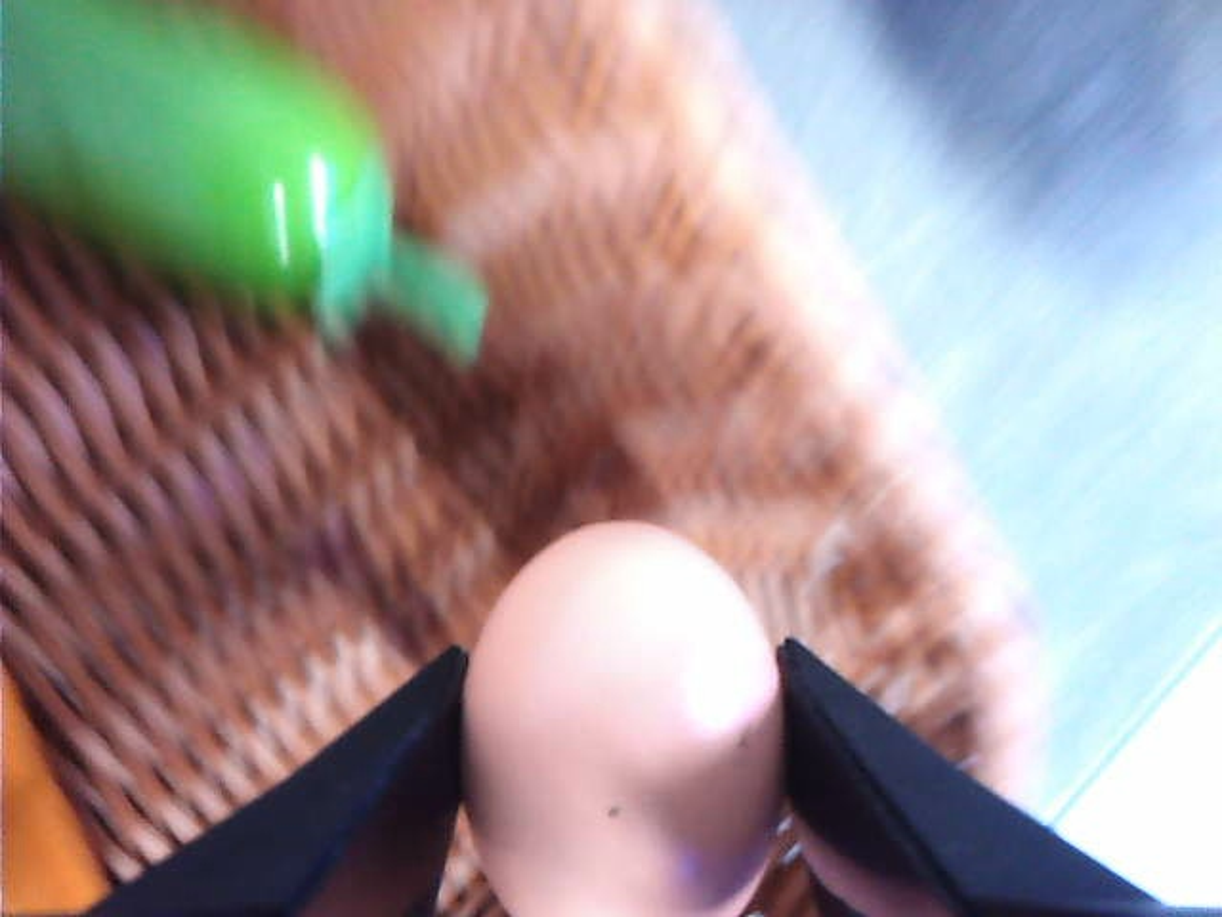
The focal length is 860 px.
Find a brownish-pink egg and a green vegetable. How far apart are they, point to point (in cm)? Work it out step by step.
Brownish-pink egg: at (621, 707), depth ≈ 9.8 cm
Green vegetable: at (176, 134), depth ≈ 11.2 cm
Gap in the image plane ≈ 9.0 cm
Depth gap = 11.2 − 9.8 = 1.4 cm
Straight-line distance = √(gap in the image plane² + depth gap²) = √(9.0² + 1.4²) = 9.1 cm
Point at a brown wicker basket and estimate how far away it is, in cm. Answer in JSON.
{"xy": [256, 516], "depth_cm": 14.9}
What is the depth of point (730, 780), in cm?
9.9
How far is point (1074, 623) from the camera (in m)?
0.233
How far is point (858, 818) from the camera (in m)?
0.091
